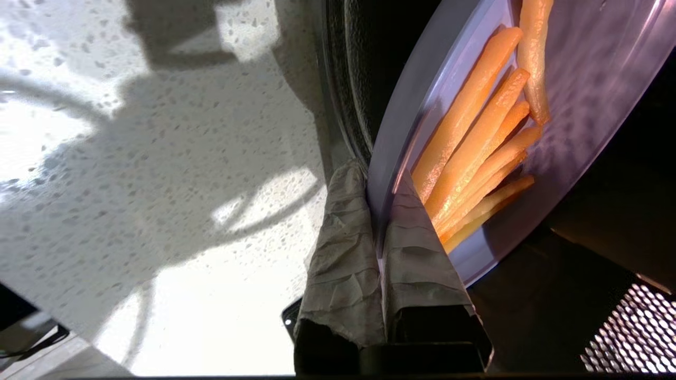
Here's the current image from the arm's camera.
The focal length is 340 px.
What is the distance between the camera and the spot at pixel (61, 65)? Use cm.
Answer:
12.4 centimetres.
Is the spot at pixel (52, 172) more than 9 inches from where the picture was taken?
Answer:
No.
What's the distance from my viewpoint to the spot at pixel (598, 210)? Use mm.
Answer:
227 millimetres.
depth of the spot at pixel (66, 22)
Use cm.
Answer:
11.9 centimetres.
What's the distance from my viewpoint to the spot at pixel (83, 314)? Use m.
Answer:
0.179 metres.
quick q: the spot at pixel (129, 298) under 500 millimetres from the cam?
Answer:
Yes.
